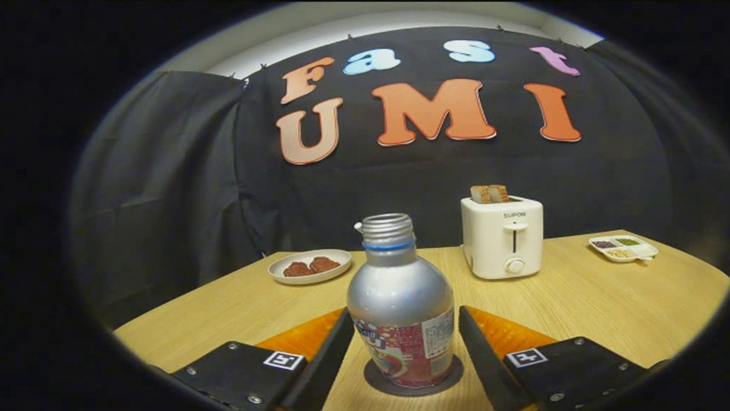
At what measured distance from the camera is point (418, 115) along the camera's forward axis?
2.465 ft

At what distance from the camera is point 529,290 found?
0.975 ft

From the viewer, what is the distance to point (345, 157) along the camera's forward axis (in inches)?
35.51

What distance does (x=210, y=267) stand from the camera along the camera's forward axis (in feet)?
3.019

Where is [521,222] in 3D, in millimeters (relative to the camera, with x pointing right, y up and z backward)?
(262, -28, -331)

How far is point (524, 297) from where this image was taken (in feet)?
0.928

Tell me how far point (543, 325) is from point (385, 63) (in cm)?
102.6

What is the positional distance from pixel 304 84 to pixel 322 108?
211 mm

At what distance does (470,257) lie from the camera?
1.441ft

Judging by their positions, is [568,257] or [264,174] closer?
[568,257]

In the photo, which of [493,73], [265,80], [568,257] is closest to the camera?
[568,257]

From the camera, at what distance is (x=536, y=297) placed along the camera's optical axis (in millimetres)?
271

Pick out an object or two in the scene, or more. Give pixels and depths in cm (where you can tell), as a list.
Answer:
- bottle [404,312]: 11.7 cm
- wooden bench [578,300]: 21.4 cm
- dark round coaster [414,391]
- small divided dish [624,247]
- white toaster [503,236]: 35.2 cm
- oval plate [309,265]

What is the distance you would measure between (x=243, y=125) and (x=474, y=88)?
3.712 feet

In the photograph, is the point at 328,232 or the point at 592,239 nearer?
the point at 592,239

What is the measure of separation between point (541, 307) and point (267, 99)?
139.5 cm

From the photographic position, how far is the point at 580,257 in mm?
336

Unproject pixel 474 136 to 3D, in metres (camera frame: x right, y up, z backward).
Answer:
(0.346, 0.270, -0.680)
